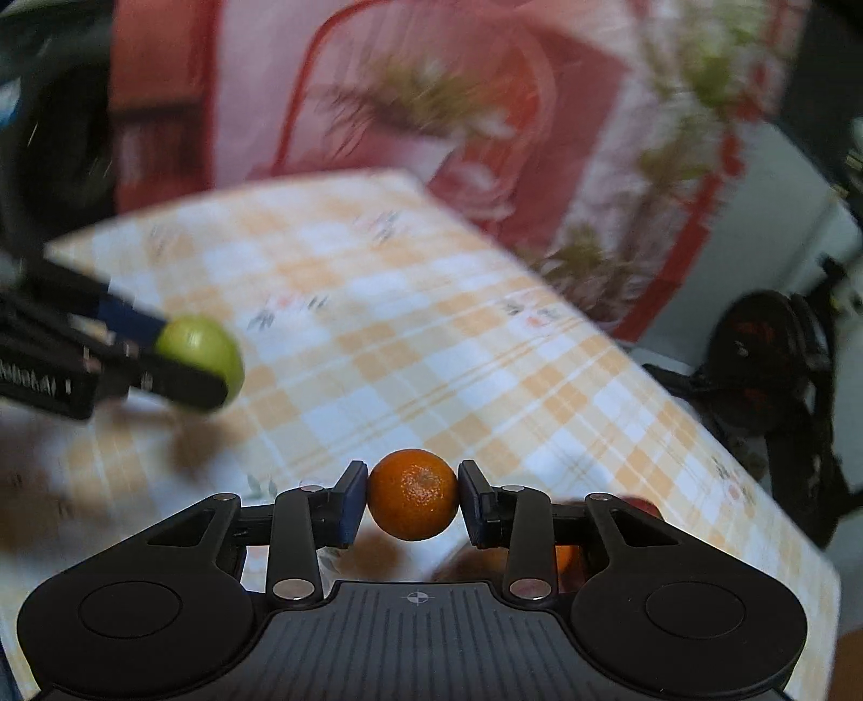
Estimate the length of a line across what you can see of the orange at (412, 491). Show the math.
Actual size ≈ 3.2 cm
Edge pixels: (412, 448), (412, 540)
Size in pixels = 540 − 448 = 92 px
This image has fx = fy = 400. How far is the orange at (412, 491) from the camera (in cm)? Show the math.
Depth = focal length × actual size / size in pixels = 400 × 3.2 / 92 = 13.9 cm
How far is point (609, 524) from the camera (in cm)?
7.5
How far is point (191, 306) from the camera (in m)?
0.282
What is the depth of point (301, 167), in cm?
58.0
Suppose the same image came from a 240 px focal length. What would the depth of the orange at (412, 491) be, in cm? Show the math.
Depth = focal length × actual size / size in pixels = 240 × 3.2 / 92 = 8.3 cm
